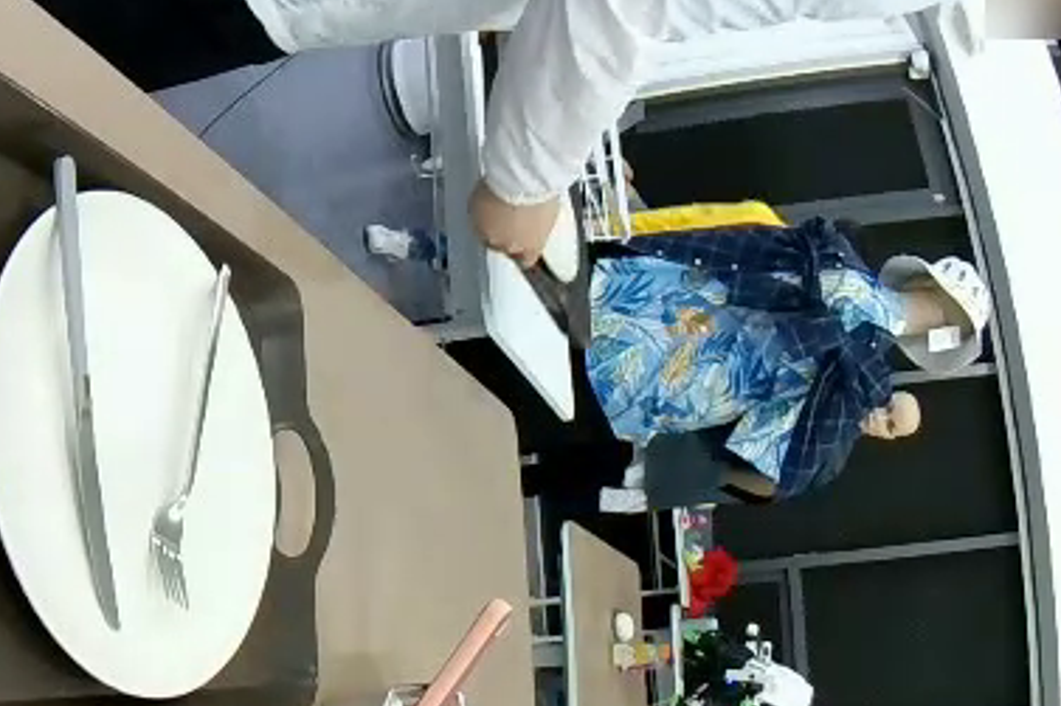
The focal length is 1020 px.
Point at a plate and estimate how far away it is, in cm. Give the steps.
Pixel: (147, 277)
Opposite edges: (85, 196), (168, 695)
Apparent span = √((168 − 85)² + (695 − 196)²) = 506 px
True span ≈ 24.9 cm
Depth = focal length × true span ÷ apparent span = 1020 × 24.9 ÷ 506 = 50.2 cm
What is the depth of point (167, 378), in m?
0.538
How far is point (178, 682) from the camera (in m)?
0.502
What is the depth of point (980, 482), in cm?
416.9
